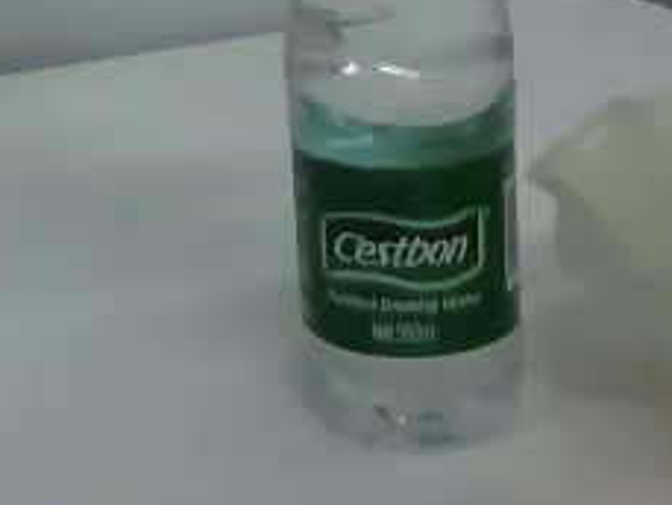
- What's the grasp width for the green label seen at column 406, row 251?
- 0.056m.
